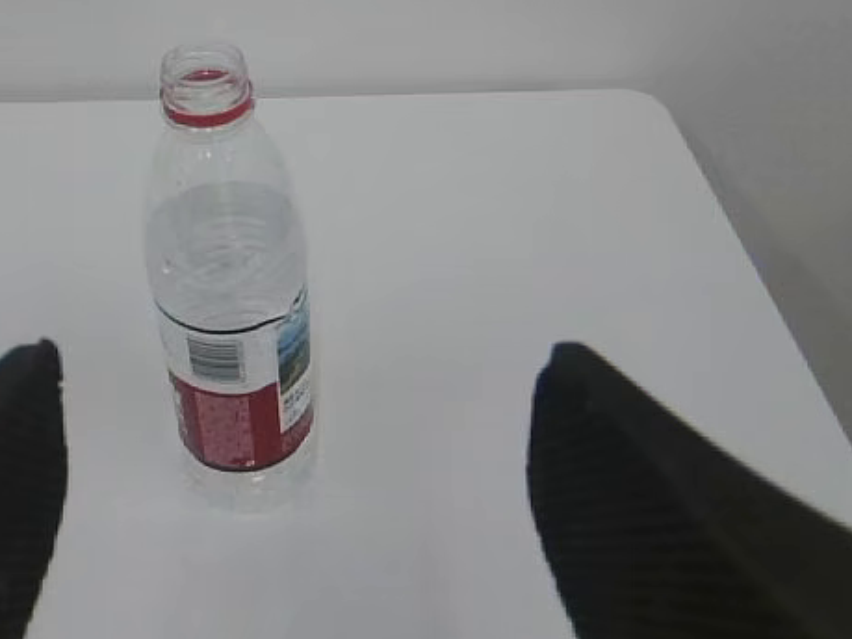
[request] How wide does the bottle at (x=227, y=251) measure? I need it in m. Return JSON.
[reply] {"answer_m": 0.060}
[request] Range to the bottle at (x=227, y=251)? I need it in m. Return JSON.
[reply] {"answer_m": 0.334}
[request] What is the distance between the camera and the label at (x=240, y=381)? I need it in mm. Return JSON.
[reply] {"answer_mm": 366}
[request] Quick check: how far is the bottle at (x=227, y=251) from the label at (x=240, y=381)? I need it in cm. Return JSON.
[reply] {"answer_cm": 6.3}
